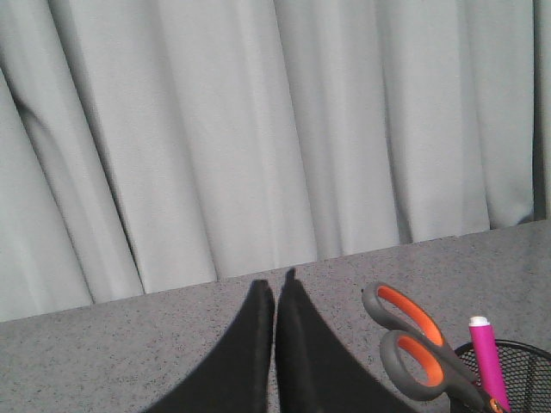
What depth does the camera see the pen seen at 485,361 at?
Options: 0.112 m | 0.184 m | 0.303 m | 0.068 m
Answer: 0.303 m
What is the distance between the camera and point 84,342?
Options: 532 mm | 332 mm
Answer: 532 mm
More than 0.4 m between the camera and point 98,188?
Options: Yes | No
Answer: Yes
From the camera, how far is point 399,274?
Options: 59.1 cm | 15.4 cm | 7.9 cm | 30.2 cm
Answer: 59.1 cm
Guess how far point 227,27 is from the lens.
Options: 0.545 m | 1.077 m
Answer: 0.545 m
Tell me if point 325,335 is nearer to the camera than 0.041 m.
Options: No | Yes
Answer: No
